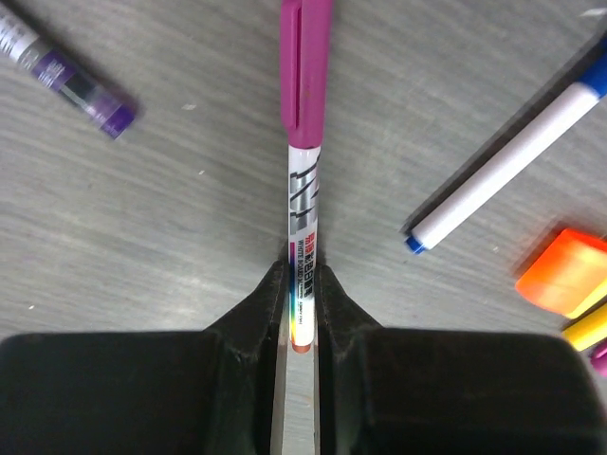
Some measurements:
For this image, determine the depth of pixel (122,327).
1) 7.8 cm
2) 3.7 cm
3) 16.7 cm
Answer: 3
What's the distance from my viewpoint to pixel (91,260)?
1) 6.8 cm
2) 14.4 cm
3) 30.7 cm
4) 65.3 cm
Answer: 2
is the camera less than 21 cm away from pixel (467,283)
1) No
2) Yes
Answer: 2
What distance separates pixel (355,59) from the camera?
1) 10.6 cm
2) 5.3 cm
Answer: 1
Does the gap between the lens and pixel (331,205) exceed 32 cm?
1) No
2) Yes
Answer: 1
